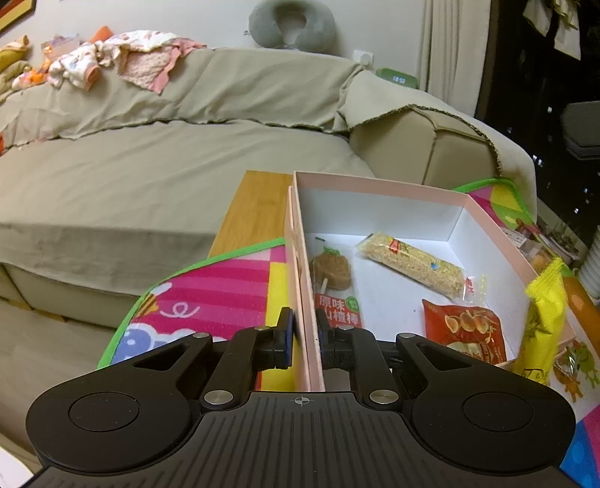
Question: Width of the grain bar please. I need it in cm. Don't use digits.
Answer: three centimetres

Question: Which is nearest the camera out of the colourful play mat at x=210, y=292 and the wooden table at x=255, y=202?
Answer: the colourful play mat

